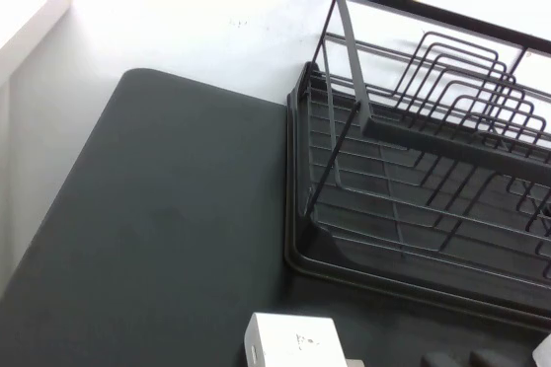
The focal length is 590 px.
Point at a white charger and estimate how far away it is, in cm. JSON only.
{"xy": [295, 357], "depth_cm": 35.4}
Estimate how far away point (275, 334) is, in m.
0.363
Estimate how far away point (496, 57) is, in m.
0.667
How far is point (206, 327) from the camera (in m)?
0.396
